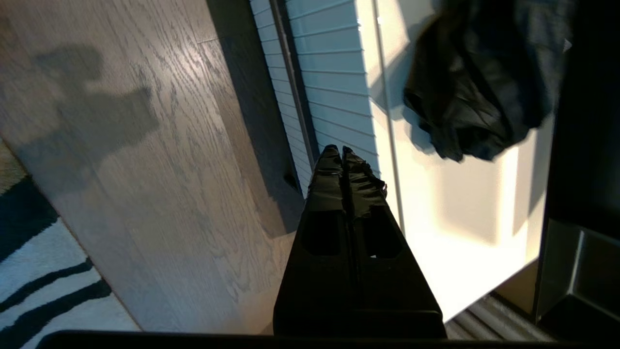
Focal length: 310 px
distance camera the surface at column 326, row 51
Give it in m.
~0.346 m
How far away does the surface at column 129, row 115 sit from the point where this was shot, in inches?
~23.0 in
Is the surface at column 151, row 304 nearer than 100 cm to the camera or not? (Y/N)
Y
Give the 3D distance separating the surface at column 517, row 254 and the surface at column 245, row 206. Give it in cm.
~55.5 cm
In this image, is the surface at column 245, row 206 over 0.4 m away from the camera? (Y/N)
Y
